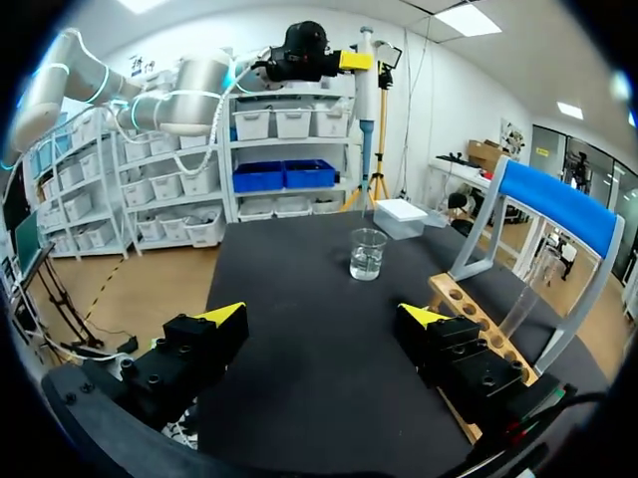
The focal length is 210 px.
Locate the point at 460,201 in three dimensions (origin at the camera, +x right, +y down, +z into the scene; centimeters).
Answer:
(125.5, -28.8, 162.7)

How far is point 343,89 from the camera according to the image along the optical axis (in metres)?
1.45

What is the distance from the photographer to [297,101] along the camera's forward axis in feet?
5.80

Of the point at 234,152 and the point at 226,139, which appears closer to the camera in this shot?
the point at 226,139

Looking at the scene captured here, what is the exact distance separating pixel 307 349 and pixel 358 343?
0.238 feet

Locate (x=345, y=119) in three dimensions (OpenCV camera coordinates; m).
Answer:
(0.177, -0.913, 1.521)

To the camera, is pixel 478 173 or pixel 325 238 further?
pixel 478 173

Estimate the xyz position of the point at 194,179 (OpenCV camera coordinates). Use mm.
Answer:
(-1084, -449, 1498)

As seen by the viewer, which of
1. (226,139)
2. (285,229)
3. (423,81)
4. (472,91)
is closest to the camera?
(285,229)

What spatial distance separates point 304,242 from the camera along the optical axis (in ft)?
1.69

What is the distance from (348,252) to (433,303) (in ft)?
0.79

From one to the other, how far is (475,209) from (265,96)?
3284mm

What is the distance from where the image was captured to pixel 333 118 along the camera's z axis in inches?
58.61

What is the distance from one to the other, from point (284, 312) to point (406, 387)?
217mm

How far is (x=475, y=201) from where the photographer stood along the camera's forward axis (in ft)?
8.57

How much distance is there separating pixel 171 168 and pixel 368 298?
93.32 inches

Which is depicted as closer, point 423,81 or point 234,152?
point 234,152

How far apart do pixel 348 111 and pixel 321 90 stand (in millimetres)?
280

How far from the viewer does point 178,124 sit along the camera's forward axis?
0.855 feet

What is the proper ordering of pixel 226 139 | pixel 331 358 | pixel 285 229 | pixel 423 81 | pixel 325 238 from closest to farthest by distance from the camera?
pixel 331 358, pixel 325 238, pixel 285 229, pixel 226 139, pixel 423 81

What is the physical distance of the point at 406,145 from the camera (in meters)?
2.28

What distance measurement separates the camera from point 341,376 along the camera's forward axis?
220 millimetres

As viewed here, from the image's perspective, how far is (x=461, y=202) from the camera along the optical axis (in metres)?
1.63
